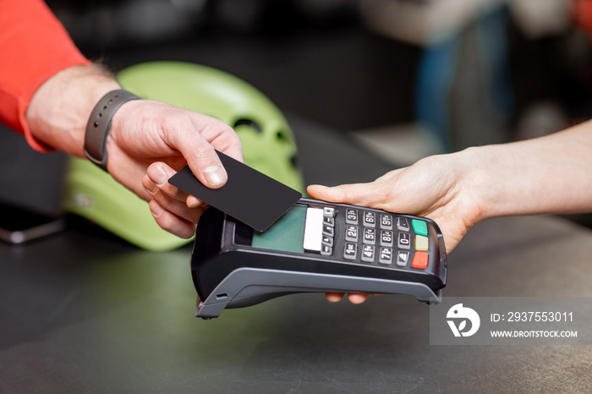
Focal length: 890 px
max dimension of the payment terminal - 17.0 cm
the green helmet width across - 21.4 cm
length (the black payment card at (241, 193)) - 8.2 cm
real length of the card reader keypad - 8.6 cm
